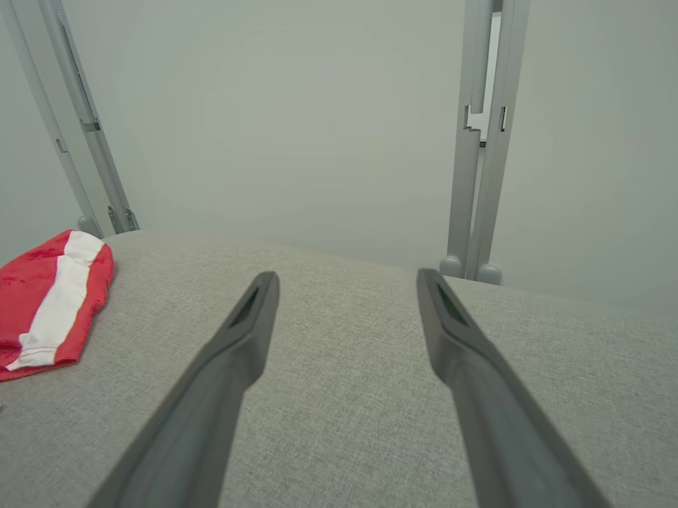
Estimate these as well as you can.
Prompt: What's the straight distance from point (265,20) over to point (597,375) in metres? Answer in a sentence.
Response: They're about 0.717 meters apart.

Prompt: Can you tell how far point (265,20) is from the camera in metres? Tell me briefly.
Response: Somewhere near 0.628 meters.

Prompt: Estimate how far point (595,170) lies from point (34,216) in the physical scene. Report lengths in metres. Tell me briefly.
Response: Looks like 1.246 meters.

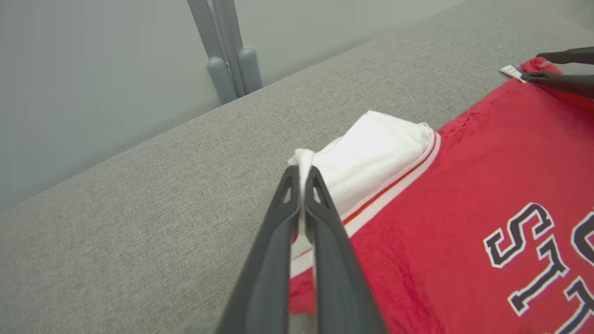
Prompt: What's the straight distance from point (549,223) over to point (164,172) in metres? Answer in a sentence.
Response: They're about 0.322 meters apart.

Prompt: Can you tell how far point (482,172) is from the camera in metres? Tell me briefly.
Response: Somewhere near 0.201 meters.

Prompt: Estimate how far point (127,313) lies from point (558,223) in the physical scene. Report lengths in metres. Tell me briefly.
Response: Looks like 0.323 meters.

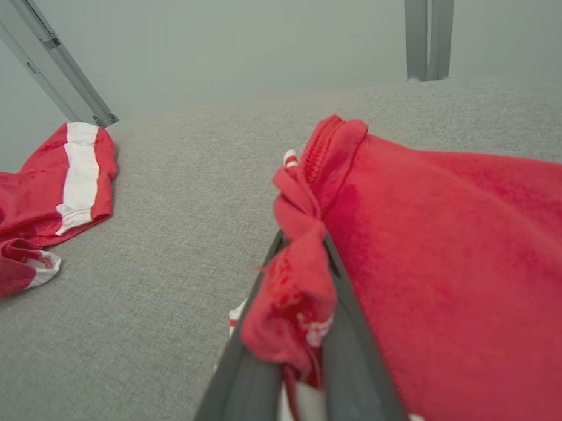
Prompt: What's the straight distance from point (329,106) over to point (122,397) in metres? Answer in a sentence.
Response: They're about 0.299 meters apart.

Prompt: Can you tell how far point (97,27) is from the camera in metres? Tell me briefly.
Response: Somewhere near 0.813 meters.

Prompt: Estimate how far point (69,280) lies from point (97,27) in the physical scene. Report lengths in metres. Tell me briefly.
Response: Looks like 0.867 meters.

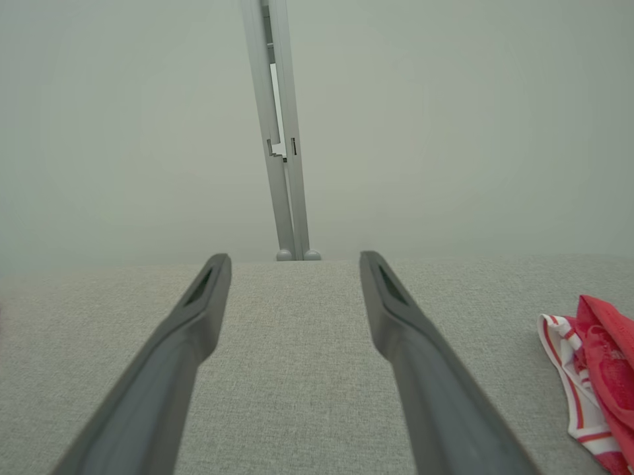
Prompt: What's the straight distance from point (306,400) over to point (516,117) in metres? Answer in a sentence.
Response: They're about 0.648 meters apart.

Prompt: Can you tell how far point (317,228) is from the camera in metres? Tell me briefly.
Response: Somewhere near 0.769 meters.

Prompt: Estimate how far point (48,303) lies from point (317,228) in the physical scene. Report lengths in metres. Tell me briefly.
Response: Looks like 0.529 meters.

